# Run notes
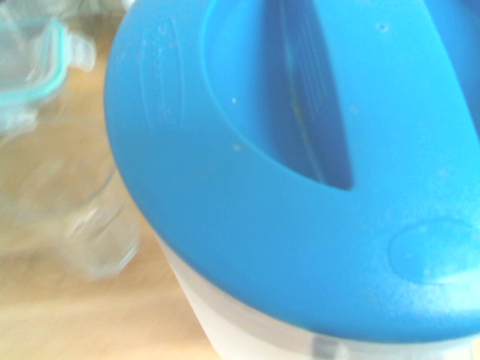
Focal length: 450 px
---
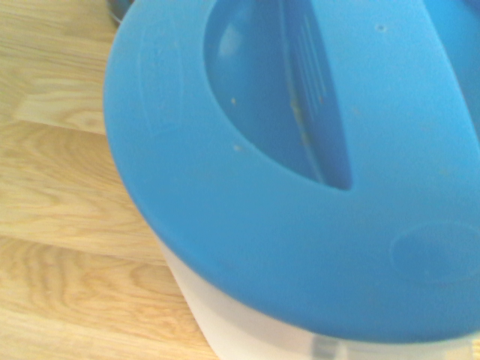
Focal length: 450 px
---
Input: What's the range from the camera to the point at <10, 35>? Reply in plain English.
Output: The camera sees the point at <10, 35> at a depth of 47.9 centimetres.
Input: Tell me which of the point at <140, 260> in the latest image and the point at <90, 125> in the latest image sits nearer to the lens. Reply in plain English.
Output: Between the point at <140, 260> in the latest image and the point at <90, 125> in the latest image, the lens is nearest to the point at <140, 260> in the latest image.
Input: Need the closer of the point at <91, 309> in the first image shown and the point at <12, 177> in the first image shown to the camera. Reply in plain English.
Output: Between the point at <91, 309> in the first image shown and the point at <12, 177> in the first image shown, the lens is nearest to the point at <91, 309> in the first image shown.
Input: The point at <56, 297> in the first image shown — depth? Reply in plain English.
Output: From where the picture was taken, the point at <56, 297> in the first image shown is about 39.0 centimetres away.
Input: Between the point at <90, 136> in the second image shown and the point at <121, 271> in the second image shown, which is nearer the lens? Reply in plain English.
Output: Comparing the point at <121, 271> in the second image shown with the point at <90, 136> in the second image shown, the nearer to the camera is the point at <121, 271> in the second image shown.
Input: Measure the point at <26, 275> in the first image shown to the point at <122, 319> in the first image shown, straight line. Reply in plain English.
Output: The distance separating the point at <26, 275> in the first image shown and the point at <122, 319> in the first image shown is roughly 9.5 centimetres.
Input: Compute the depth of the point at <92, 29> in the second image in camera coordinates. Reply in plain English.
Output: Relative to the camera, the point at <92, 29> in the second image sits at a depth of 48.5 centimetres.
